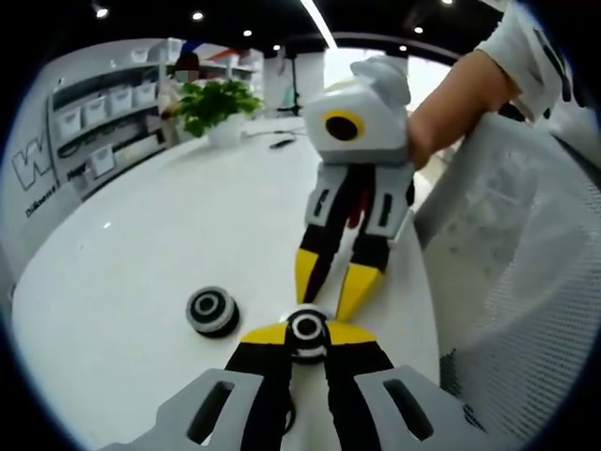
Prompt: What's the z-distance of the spot at 192,267 from the camera in cm? Don't use digits.
Response: Nineteen centimetres.

Prompt: Find the distance between the small round metal wheel at 308,328 and the spot at 314,211. In cm, please. Don't use digits. Not visible? Then just say 'missing'.
Response: Nine centimetres.

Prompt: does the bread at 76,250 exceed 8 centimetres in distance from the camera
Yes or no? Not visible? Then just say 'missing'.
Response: missing

